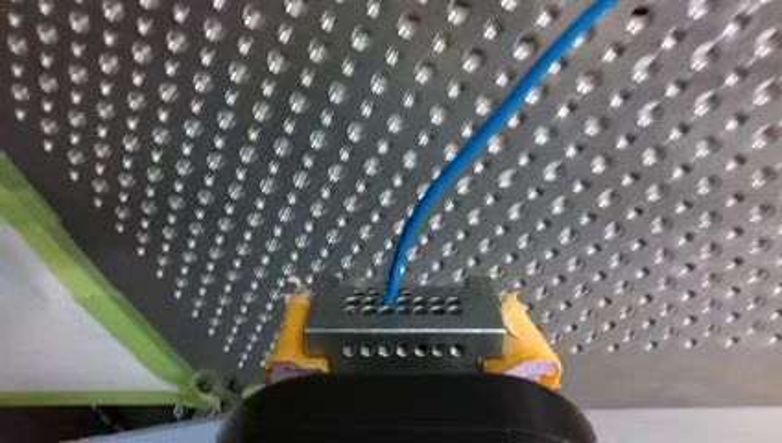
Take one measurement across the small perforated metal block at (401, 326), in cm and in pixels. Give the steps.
True size ≈ 3.9 cm
Edges: (306, 327), (502, 325)
Apparent size = √((502 - 306)² + (327 - 325)²) = 196 px
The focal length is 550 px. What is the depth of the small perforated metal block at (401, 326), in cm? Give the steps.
Depth = focal length × true size / apparent size = 550 × 3.9 / 196 = 10.9 cm
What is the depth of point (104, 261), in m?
0.36
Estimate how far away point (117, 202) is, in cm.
31.9
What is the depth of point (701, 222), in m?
0.25
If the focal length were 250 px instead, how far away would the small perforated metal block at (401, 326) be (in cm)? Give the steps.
Depth = focal length × true size / apparent size = 250 × 3.9 / 196 = 5.0 cm
